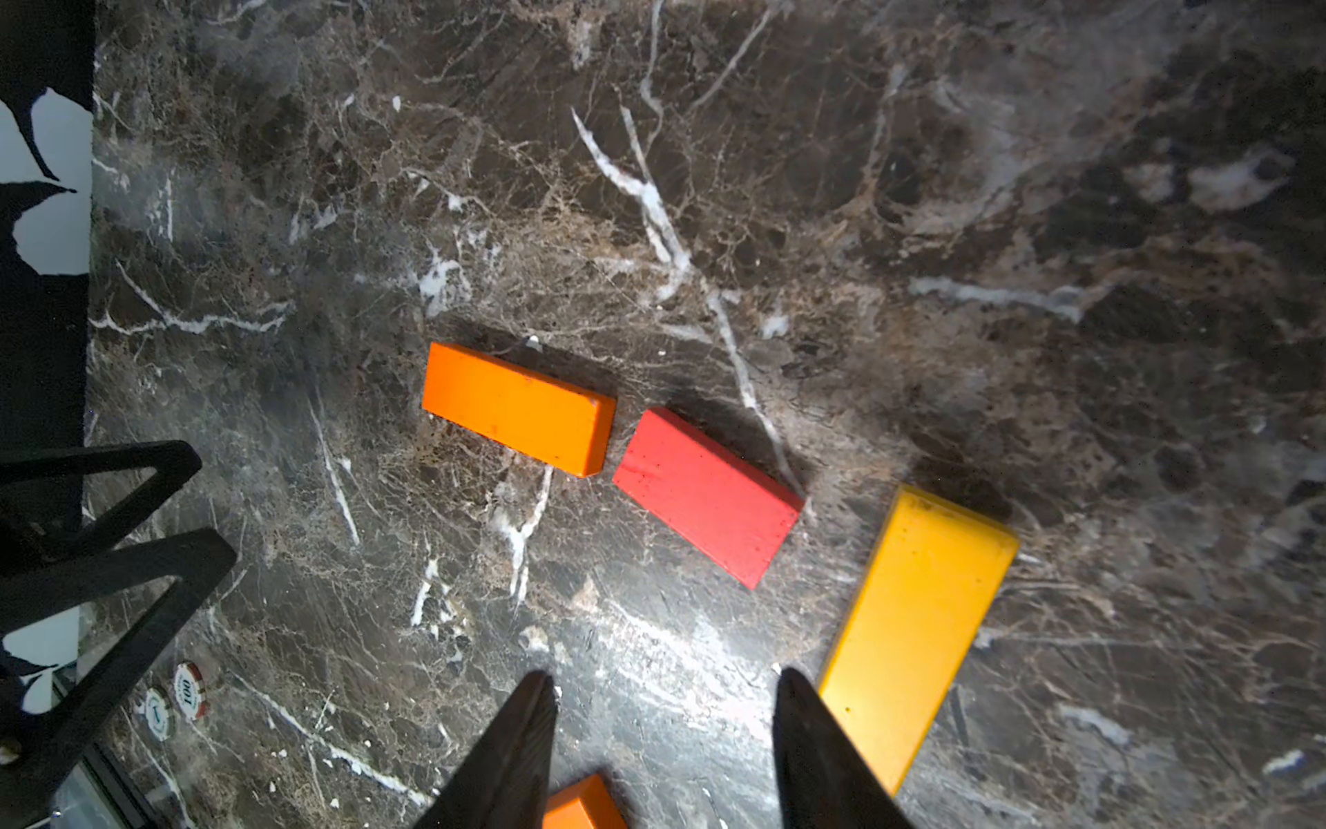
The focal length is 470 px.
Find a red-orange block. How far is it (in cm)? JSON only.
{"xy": [706, 493], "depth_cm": 15.5}
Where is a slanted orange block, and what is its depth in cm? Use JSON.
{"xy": [527, 410], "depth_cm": 18.4}
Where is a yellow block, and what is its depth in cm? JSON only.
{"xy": [946, 554], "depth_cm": 12.7}
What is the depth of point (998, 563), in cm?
12.2
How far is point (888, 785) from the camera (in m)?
0.136
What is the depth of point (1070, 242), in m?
0.123
